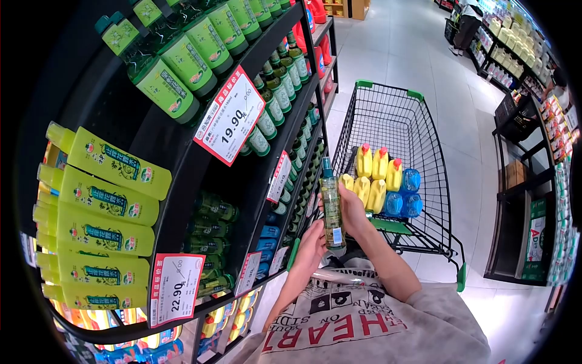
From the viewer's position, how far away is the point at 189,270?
24.1cm

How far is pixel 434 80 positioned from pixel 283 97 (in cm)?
234.0

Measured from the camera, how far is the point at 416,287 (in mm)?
302

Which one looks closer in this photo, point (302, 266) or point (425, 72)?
point (302, 266)

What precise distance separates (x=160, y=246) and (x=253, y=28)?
402mm

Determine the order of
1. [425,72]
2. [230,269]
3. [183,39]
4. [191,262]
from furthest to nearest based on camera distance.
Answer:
[425,72], [230,269], [191,262], [183,39]

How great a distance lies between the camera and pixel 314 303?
341mm

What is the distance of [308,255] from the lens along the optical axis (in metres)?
0.381

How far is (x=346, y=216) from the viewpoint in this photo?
41.6 centimetres

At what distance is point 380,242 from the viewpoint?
36.7 centimetres

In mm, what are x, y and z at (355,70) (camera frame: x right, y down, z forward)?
(650, -1365, 1867)

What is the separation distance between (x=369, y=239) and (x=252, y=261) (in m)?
0.322

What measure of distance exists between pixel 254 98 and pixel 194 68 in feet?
0.414

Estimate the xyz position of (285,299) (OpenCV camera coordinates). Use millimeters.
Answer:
(-34, 254, 357)

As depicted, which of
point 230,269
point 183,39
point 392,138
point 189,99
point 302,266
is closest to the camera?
point 183,39

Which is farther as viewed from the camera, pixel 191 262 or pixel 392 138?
pixel 392 138

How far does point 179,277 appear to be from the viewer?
0.724 ft

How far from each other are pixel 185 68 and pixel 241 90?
102 millimetres

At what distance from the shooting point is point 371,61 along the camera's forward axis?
6.103 feet

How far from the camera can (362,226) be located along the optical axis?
0.382 metres

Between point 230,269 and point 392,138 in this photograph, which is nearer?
point 230,269

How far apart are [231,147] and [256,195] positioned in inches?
9.51

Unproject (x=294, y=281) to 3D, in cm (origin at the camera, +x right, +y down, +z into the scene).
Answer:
(-1.5, 21.0, 36.8)
